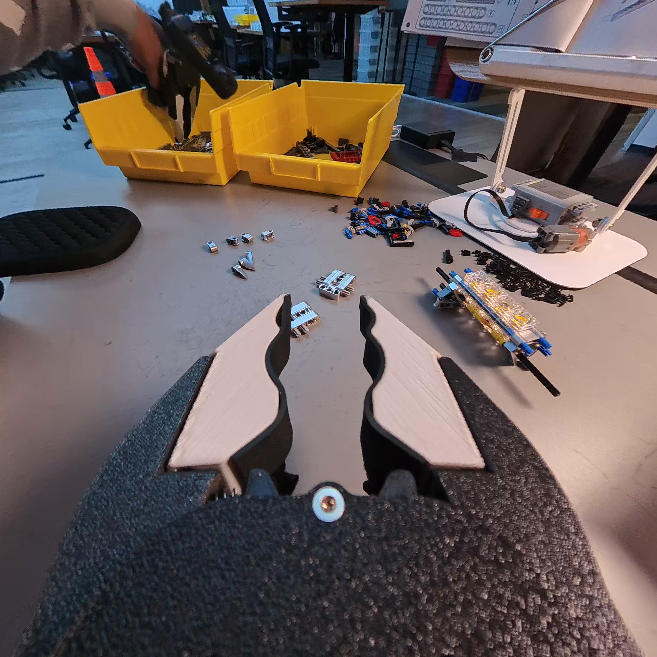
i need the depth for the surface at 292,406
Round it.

20 cm

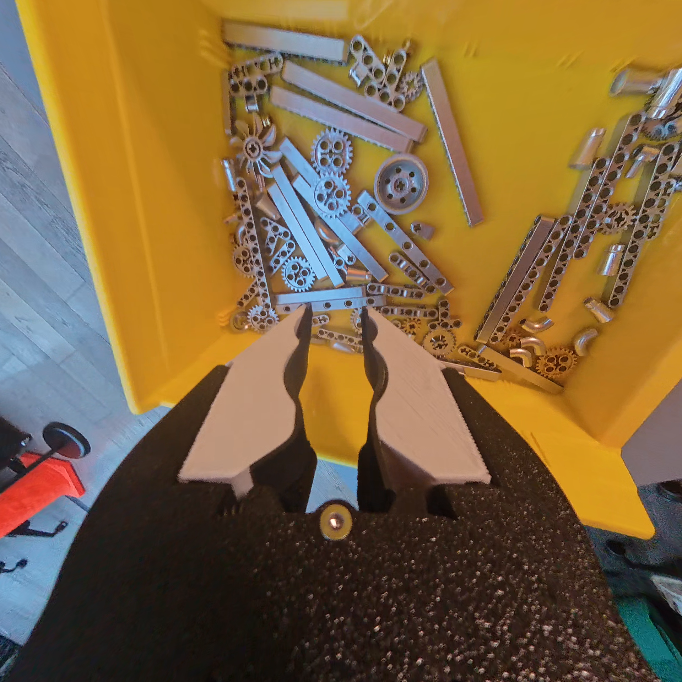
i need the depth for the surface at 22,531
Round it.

190 cm

